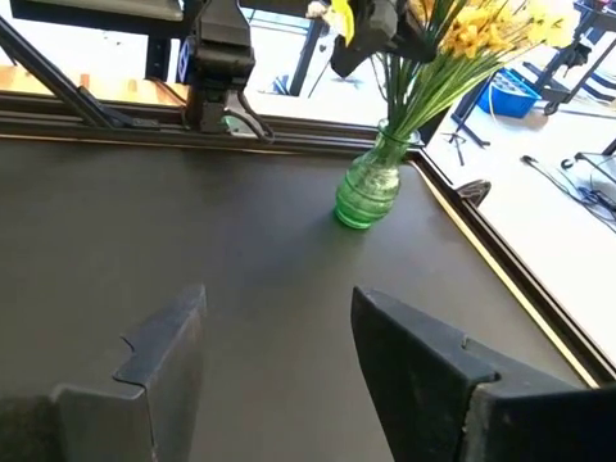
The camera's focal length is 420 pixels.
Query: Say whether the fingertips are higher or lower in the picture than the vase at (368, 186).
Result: lower
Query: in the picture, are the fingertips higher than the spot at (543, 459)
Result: yes
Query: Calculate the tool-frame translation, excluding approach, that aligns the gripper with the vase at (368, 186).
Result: right: 5.2 inches and down: 2.9 inches
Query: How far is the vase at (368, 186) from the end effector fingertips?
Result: 16.9 inches
